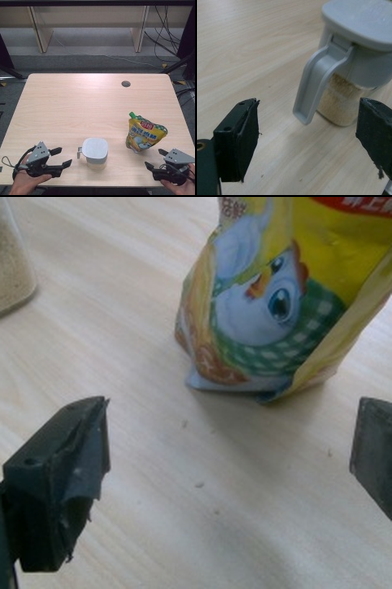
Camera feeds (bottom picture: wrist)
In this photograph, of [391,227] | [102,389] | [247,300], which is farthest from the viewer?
[102,389]

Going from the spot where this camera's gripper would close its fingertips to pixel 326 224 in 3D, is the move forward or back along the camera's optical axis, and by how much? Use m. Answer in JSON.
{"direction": "back", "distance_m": 0.028}

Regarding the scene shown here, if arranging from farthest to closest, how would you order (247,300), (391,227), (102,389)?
(102,389) > (247,300) > (391,227)

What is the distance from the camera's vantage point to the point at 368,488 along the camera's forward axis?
0.094 metres

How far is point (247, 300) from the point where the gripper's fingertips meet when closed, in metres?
0.041

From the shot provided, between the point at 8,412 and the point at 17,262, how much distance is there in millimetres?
90

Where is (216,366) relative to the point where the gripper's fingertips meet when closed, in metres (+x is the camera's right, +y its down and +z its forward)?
(0.000, -0.018, 0.040)

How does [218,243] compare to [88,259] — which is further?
[88,259]

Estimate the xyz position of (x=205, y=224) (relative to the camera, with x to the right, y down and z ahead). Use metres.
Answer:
(0.007, -0.135, 0.283)

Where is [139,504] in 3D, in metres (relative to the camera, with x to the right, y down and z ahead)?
(-0.023, 0.047, 0.148)

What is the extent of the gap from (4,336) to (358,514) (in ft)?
0.667

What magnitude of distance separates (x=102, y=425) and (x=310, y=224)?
73 mm

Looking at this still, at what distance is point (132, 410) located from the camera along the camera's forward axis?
0.175 metres

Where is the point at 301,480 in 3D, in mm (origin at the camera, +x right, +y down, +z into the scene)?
(47, 39, 157)

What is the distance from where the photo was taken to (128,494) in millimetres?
150

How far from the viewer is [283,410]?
7.03 inches

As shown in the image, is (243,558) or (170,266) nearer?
(243,558)

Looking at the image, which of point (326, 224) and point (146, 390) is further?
point (146, 390)

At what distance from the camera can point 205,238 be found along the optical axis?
0.270m

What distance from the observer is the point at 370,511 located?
0.490ft

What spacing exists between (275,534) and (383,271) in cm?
10.4

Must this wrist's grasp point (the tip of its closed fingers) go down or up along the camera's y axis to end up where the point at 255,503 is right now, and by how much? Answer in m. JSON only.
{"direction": "down", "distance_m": 0.040}

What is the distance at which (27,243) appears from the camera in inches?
10.19

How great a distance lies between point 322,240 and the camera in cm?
8.8

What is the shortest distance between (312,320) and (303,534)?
87 millimetres

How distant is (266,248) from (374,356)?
0.390 feet

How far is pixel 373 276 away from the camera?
0.089m
